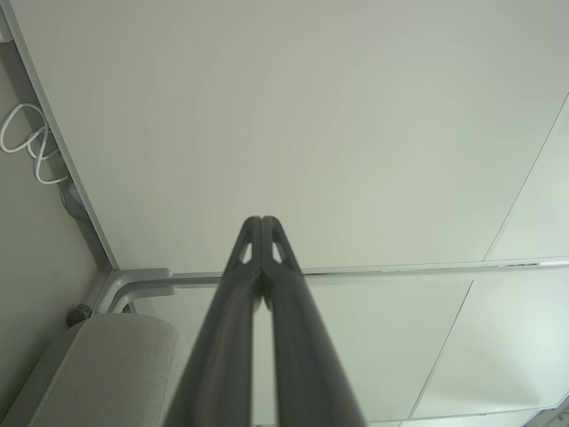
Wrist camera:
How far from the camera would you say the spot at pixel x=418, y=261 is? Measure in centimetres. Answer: 94.2
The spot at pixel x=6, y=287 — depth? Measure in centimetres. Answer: 55.7
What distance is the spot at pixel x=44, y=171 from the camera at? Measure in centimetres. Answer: 67.3
